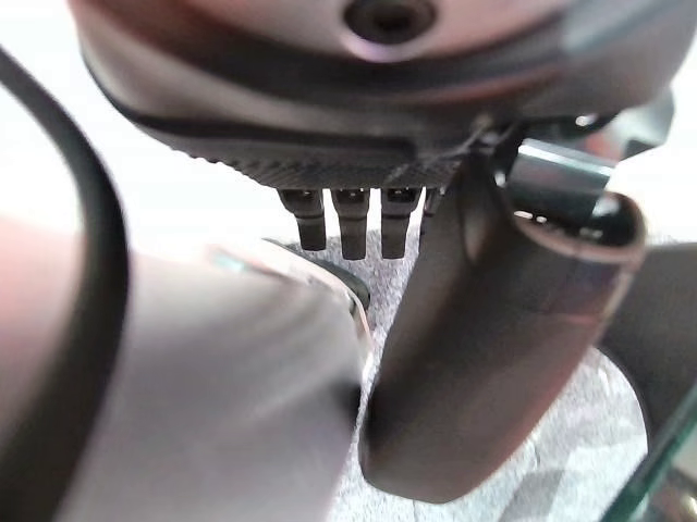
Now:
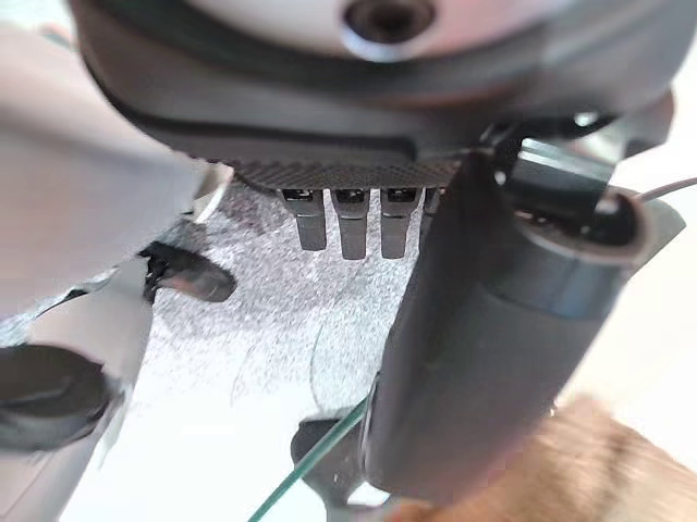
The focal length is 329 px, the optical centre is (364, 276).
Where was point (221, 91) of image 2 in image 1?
on the gripper
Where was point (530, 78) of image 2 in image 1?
on the gripper
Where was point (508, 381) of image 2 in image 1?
on the gripper
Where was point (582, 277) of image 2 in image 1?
on the gripper
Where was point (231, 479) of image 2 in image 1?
out of view
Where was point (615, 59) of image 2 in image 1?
on the gripper
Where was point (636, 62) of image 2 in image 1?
on the gripper
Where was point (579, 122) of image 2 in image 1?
on the gripper
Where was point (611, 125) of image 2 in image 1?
on the gripper
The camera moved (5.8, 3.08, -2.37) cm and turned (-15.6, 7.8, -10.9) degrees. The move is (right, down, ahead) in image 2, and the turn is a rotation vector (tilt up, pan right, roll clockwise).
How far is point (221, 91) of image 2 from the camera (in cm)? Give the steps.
Same point in image 1: it moves with the camera, so can't triangulate
Estimated depth ≈ 4.8 cm
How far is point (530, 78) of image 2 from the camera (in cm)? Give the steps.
Same point in image 1: it moves with the camera, so can't triangulate
Estimated depth ≈ 4.4 cm
